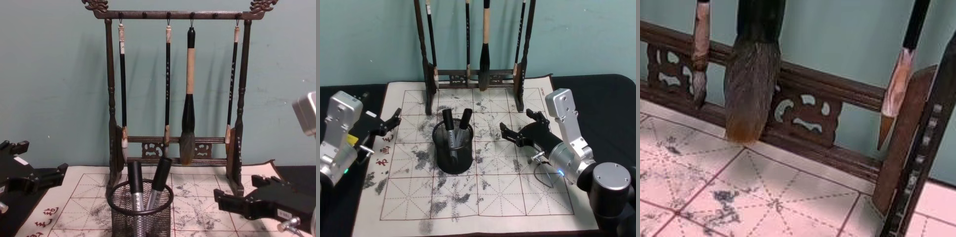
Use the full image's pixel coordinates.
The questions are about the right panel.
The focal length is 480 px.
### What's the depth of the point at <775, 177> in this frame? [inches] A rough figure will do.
~14 inches

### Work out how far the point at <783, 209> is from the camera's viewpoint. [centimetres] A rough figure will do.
~33 centimetres

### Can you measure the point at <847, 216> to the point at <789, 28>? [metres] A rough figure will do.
~0.16 metres

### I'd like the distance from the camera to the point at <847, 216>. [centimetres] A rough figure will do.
~34 centimetres

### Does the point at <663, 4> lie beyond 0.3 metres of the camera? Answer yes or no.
Yes

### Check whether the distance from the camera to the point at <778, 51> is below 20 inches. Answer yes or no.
Yes

